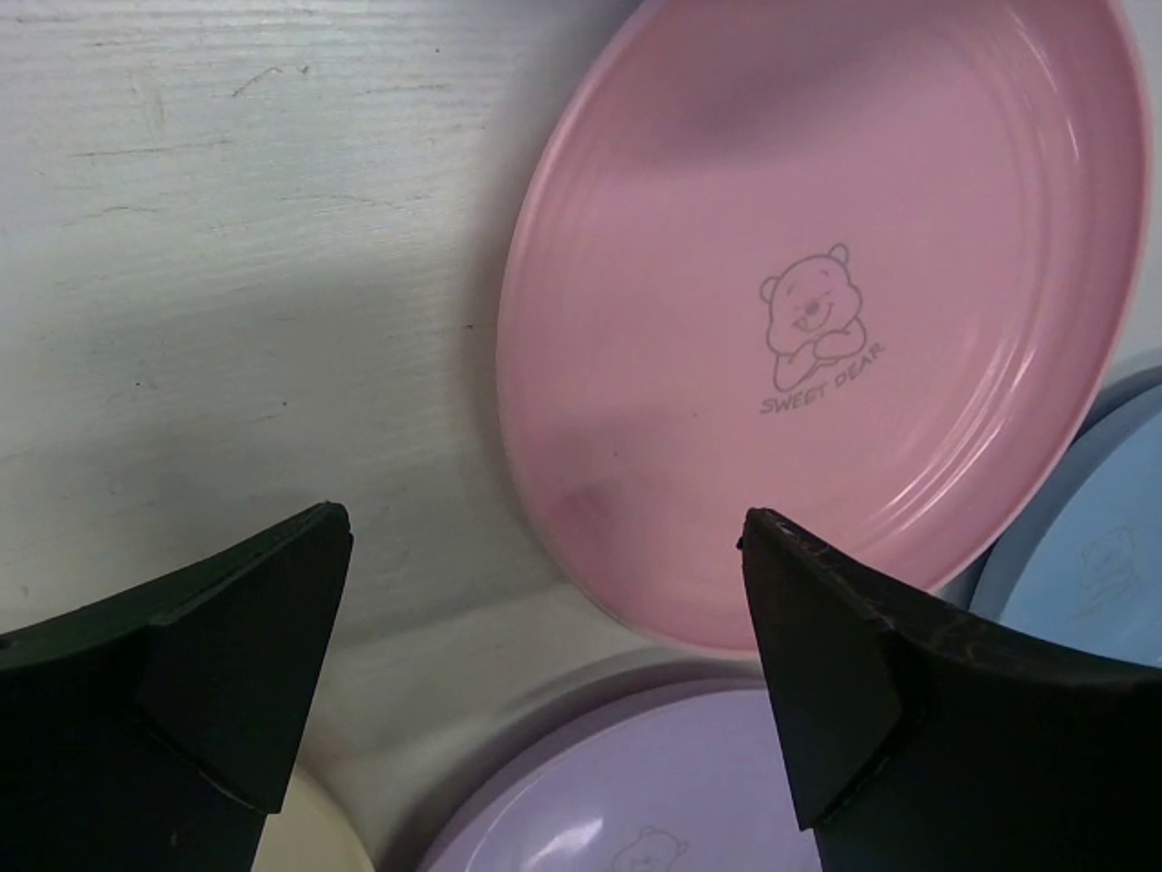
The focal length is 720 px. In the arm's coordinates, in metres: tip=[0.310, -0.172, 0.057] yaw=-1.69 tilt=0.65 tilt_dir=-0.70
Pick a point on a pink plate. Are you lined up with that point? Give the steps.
Pink plate: at (817, 309)
Going straight down, the gripper lands at: (508, 481)
Offset right in the image ≈ 0.101 m
Offset up in the image ≈ 0.032 m
Image right, in the arm's axes = (cos(yaw), sin(yaw)) = (cos(-1.69), sin(-1.69)) = (-0.119, -0.993)
Image up, in the arm's axes = (-sin(yaw), cos(yaw)) = (0.993, -0.119)
Move = offset right × image right + offset up × image up = 0.101 × (-0.119, -0.993) + 0.032 × (0.993, -0.119) = (0.020, -0.104) m
Goal = tip + move = (0.310, -0.172) + (0.020, -0.104) = (0.330, -0.276) m
Distance to move = √(0.020² + (-0.104)²) = 0.106 m
Lined up (within 0.02 m)? 0.106 ≥ 0.02, so no
